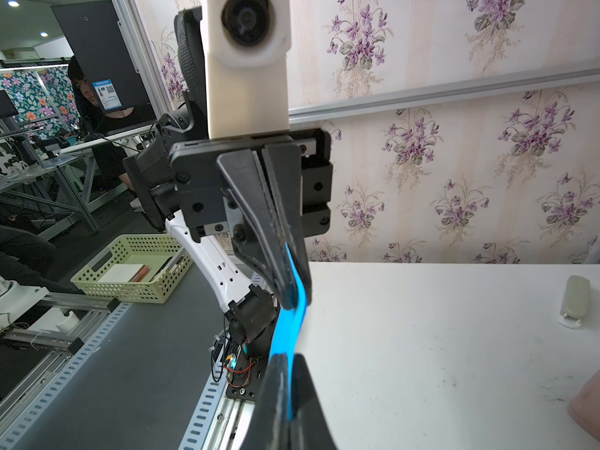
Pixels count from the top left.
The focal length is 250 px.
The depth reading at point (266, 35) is eleven centimetres.
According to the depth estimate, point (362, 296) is sixty-two centimetres from the camera.
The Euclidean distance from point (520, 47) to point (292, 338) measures sixty-five centimetres.
